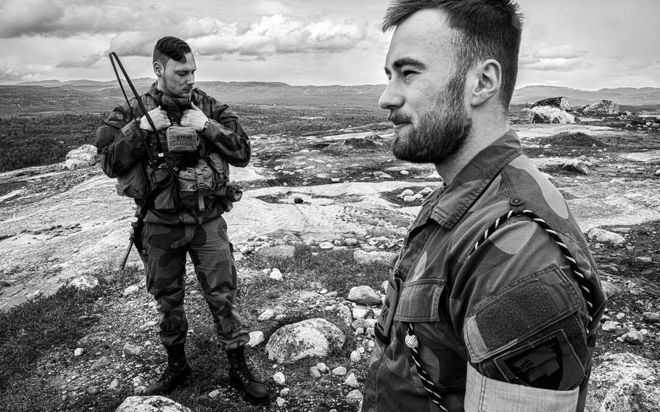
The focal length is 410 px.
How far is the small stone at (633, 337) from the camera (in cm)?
371.1
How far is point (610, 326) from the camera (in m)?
3.900
